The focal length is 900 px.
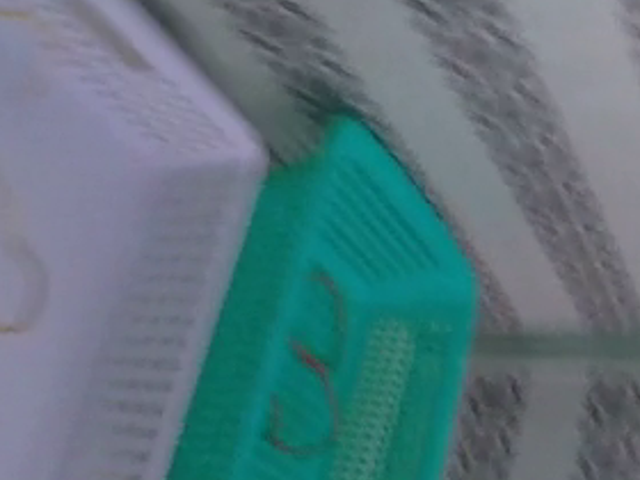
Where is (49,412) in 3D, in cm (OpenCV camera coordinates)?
(-16.4, 10.6, 55.5)

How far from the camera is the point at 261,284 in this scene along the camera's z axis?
618 millimetres

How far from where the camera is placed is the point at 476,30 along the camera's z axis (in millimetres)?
607

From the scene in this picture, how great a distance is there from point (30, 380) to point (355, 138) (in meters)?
0.284

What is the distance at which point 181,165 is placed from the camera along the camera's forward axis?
24.78 inches

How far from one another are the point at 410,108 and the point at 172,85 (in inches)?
8.03

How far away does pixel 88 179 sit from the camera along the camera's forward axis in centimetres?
59.3

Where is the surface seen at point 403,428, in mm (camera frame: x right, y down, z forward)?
(73, 165, 775)

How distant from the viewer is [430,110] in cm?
69.0

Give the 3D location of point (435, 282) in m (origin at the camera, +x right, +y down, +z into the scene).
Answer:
(0.106, 0.039, 0.822)

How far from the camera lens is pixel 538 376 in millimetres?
932

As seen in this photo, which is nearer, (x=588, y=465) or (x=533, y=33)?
(x=533, y=33)

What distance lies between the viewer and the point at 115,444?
1.764 feet

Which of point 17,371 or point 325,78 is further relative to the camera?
point 325,78

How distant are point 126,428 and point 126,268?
0.382 ft

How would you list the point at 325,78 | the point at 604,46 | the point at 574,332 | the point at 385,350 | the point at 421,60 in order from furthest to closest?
the point at 574,332 > the point at 385,350 > the point at 325,78 > the point at 421,60 > the point at 604,46

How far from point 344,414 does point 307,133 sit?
0.250 meters

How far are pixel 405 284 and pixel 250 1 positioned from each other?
0.303 meters

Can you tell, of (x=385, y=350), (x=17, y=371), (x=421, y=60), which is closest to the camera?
(x=17, y=371)

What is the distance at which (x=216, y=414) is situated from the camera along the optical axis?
57.9 cm

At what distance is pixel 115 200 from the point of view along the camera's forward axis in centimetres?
61.0

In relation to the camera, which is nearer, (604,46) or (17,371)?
(17,371)

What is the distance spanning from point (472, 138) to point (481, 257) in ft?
0.581
